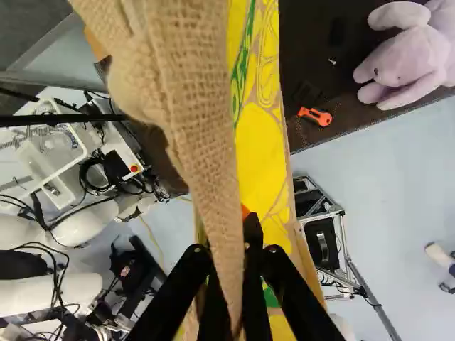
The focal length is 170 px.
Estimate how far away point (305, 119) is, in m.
0.52
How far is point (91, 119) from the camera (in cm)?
56.2
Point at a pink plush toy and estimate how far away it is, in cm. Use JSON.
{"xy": [413, 63], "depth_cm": 31.9}
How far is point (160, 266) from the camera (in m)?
1.62
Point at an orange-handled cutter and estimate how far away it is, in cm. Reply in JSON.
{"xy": [321, 117], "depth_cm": 50.2}
